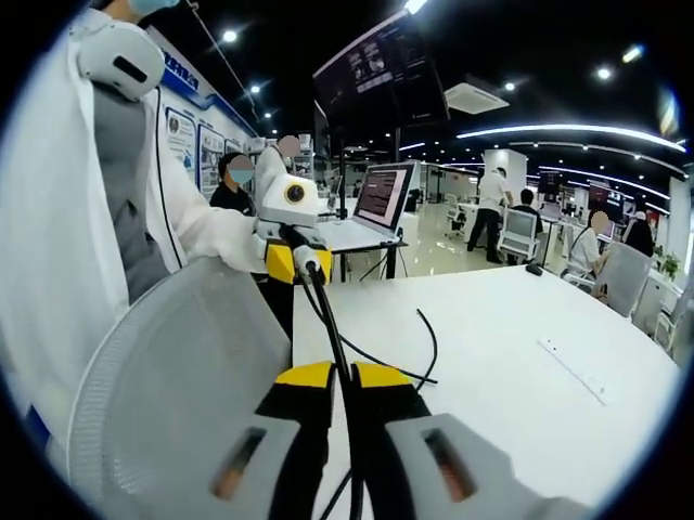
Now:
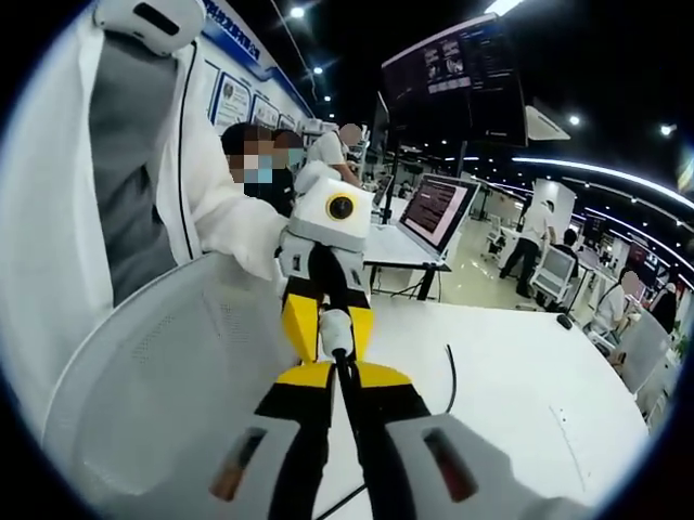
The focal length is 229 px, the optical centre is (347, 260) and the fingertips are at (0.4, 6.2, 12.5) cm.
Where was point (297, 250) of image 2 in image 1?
[269, 229]
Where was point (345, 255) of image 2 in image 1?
[305, 230]
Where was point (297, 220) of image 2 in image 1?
[265, 208]
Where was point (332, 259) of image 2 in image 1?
[296, 233]
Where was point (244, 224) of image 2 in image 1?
[222, 227]
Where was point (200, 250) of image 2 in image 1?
[187, 260]
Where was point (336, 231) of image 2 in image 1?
[295, 212]
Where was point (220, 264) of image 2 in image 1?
[209, 267]
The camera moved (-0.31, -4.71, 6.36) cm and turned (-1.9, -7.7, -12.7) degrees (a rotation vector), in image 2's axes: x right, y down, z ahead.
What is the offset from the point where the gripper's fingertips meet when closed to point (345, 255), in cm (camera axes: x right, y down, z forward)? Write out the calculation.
In image 1: (305, 230)
Lens distortion: small
Without the rotation = (305, 230) rotated by (1.9, 7.7, 12.7) degrees = (344, 218)
Disparity in y = 218 - 255 = -37 px
Pixels from centre = 218 - 260 = -42 px
Depth = (focal length × move down - pixels from centre × move ahead) / disparity = (229 × (-4.71) - (-42) × 6.36) / (-37) = (-1078.59 - (-267.12)) / (-37) = -811.47 / (-37) = 21.9 cm
Right of the camera = (x - centre x) × depth / focal length = (345 - 347) × 21.9 / 229 = -0.2 cm
Down from the camera = (y - centre y) × depth / focal length = (255 - 260) × 21.9 / 229 = -0.5 cm
From the fingertips = (right, down, depth) - fingertips = (-0.2, -0.5, 21.9) - (0.4, 6.2, 12.5) = (-0.6, -6.7, 9.4) cm
Between the fingers? no
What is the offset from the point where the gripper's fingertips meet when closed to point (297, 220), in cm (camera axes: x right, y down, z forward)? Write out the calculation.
In image 1: (265, 208)
Lens distortion: too large to triangulate
Estimated depth ≈ 20.8 cm
Right of the camera ≈ -4.7 cm
Down from the camera ≈ -3.8 cm
From the fingertips = (right, down, depth) - fingertips = (-4.7, -3.8, 20.8) - (0.4, 6.2, 12.5) = (-5.1, -10.0, 8.3) cm
Between the fingers? no
